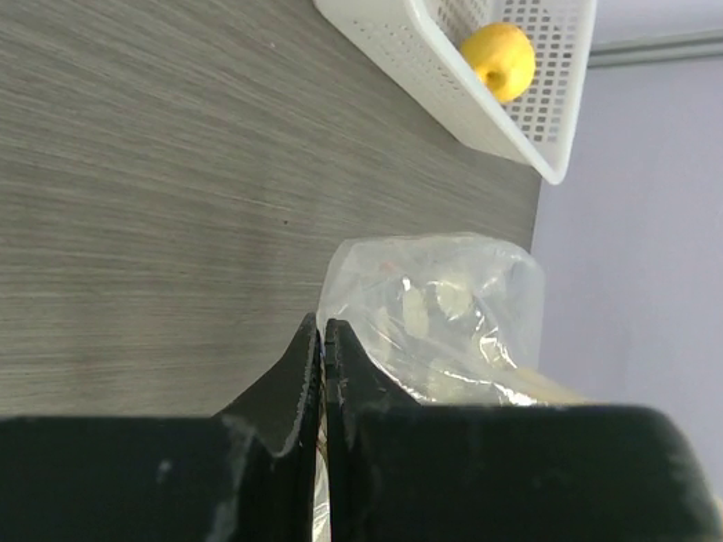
Prompt: Given the point at 432,204 and the point at 290,381, return the one farther from the camera.
(A) the point at 290,381
(B) the point at 432,204
Response: (B) the point at 432,204

Prompt: What distance is the point at 657,72 from the camera at?
(A) 0.177 metres
(B) 0.374 metres
(C) 0.787 metres
(D) 1.659 metres
Response: (C) 0.787 metres

Prompt: From this vantage point, how far off is the point at 319,342?
(A) 0.085 metres
(B) 0.125 metres
Response: (B) 0.125 metres

Prompt: Pick the farther one: the point at 300,222 or the point at 119,204.
(A) the point at 119,204
(B) the point at 300,222
Response: (B) the point at 300,222

Prompt: Need depth of the point at 451,24 from the camera.
(A) 0.530 metres
(B) 0.249 metres
(C) 0.117 metres
Response: (A) 0.530 metres

